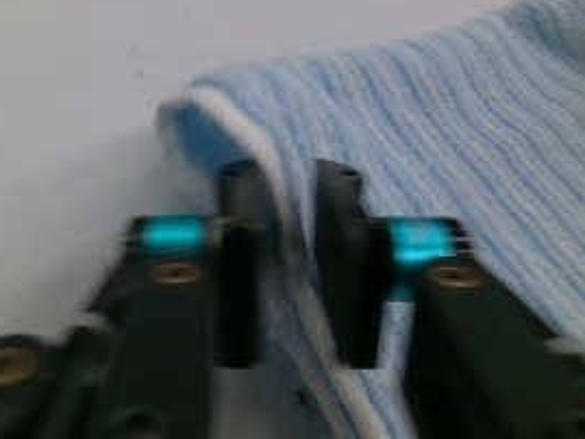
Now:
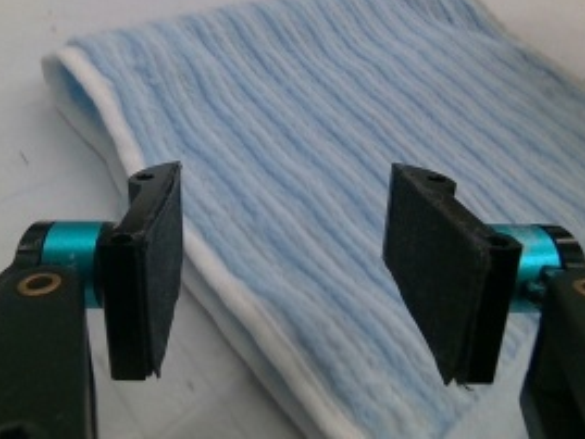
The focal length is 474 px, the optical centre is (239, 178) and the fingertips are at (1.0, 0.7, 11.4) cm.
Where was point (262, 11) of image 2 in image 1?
[396, 60]
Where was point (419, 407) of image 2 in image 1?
out of view
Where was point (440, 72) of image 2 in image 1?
out of view
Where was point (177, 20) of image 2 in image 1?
[304, 65]
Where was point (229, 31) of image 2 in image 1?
[360, 84]
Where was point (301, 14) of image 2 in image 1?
[438, 65]
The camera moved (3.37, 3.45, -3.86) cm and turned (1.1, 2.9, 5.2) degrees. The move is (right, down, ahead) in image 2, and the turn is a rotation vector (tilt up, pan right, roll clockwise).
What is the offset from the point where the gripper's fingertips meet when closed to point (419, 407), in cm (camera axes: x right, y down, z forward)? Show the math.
In image 1: out of view, so can't triangulate
Depth by eye ≈ 13.7 cm
Right of the camera = (x - centre x) * depth / focal length = (419 - 239) * 13.7 / 474 = 5.2 cm
Down from the camera = (y - centre y) * depth / focal length = (407 - 178) * 13.7 / 474 = 6.6 cm
Offset = (right, down, depth) - fingertips = (5.2, 6.6, 13.7) - (1.0, 0.7, 11.4) = (4.2, 5.9, 2.3) cm
Between the fingers? no
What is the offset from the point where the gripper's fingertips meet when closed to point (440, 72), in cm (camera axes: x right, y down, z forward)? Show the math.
In image 1: out of view, so can't triangulate
Depth by eye ≈ 24.7 cm
Right of the camera = (x - centre x) * depth / focal length = (440 - 239) * 24.7 / 474 = 10.5 cm
Down from the camera = (y - centre y) * depth / focal length = (72 - 178) * 24.7 / 474 = -5.5 cm
Offset = (right, down, depth) - fingertips = (10.5, -5.5, 24.7) - (1.0, 0.7, 11.4) = (9.5, -6.2, 13.3) cm
Between the fingers? no
